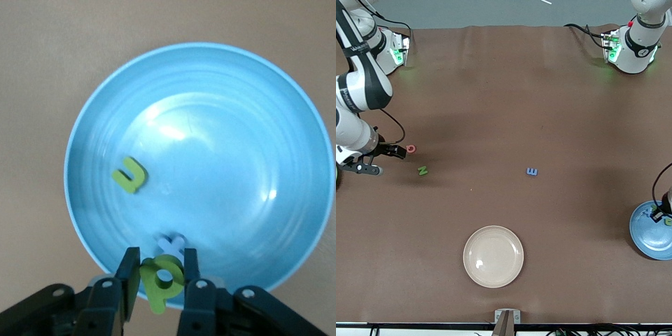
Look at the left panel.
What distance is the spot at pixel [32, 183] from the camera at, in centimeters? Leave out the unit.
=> 23.7
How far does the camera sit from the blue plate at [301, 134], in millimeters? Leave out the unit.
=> 195
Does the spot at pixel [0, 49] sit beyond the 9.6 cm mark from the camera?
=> Yes
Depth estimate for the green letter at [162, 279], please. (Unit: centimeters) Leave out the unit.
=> 15.5
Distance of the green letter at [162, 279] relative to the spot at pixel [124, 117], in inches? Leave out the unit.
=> 4.8
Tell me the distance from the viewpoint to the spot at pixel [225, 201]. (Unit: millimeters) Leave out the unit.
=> 219
